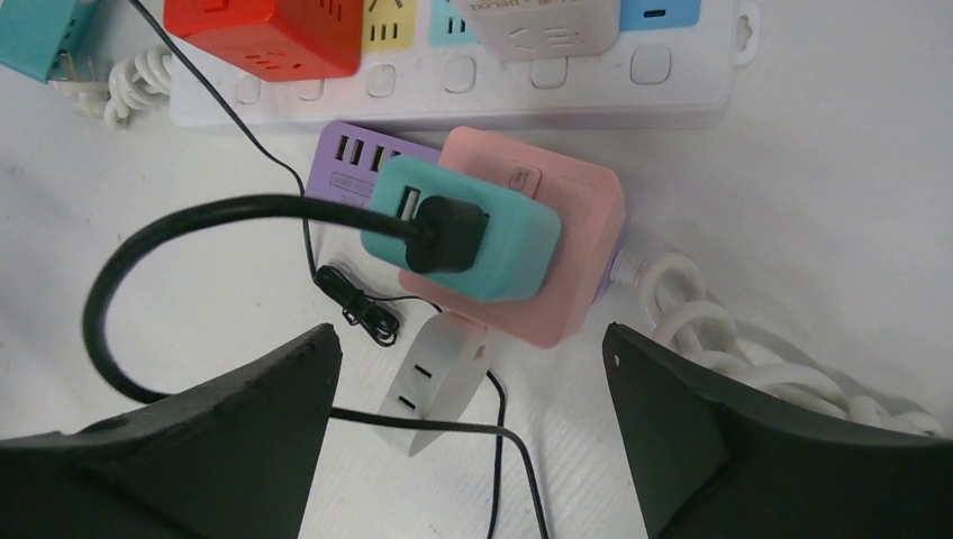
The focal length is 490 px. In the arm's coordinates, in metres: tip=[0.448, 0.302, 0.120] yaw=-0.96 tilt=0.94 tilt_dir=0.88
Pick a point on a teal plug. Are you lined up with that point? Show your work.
Teal plug: at (505, 275)
Where the gripper would land if lowered straight down: (479, 330)
Gap right in the picture: about 0.021 m
Gap up in the picture: about 0.017 m
Picture right, in the arm's axes = (cos(yaw), sin(yaw)) = (cos(-0.96), sin(-0.96)) = (0.574, -0.819)
Picture up, in the arm's axes = (-sin(yaw), cos(yaw)) = (0.819, 0.574)
Move = gap right * picture right + gap up * picture up = 0.021 * (0.574, -0.819) + 0.017 * (0.819, 0.574) = (0.026, -0.007) m
Goal = tip + move = (0.448, 0.302) + (0.026, -0.007) = (0.474, 0.295) m
Distance to move = sqrt(0.026^2 + (-0.007)^2) = 0.027 m
Lined up (within 0.02 m)? 0.027 >= 0.02, so no
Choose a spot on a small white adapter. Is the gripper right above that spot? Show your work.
Small white adapter: at (524, 28)
Where the gripper would land if lowered straight down: (479, 330)
Gap right in the picture: about 0.007 m
Gap up in the picture: about 0.108 m
Picture right, in the arm's axes = (cos(yaw), sin(yaw)) = (cos(-0.96), sin(-0.96)) = (0.574, -0.819)
Picture up, in the arm's axes = (-sin(yaw), cos(yaw)) = (0.819, 0.574)
Move = gap right * picture right + gap up * picture up = 0.007 * (0.574, -0.819) + 0.108 * (0.819, 0.574) = (0.092, 0.056) m
Goal = tip + move = (0.448, 0.302) + (0.092, 0.056) = (0.540, 0.358) m
Distance to move = sqrt(0.092^2 + 0.056^2) = 0.108 m
Lined up (within 0.02 m)? 0.108 >= 0.02, so no
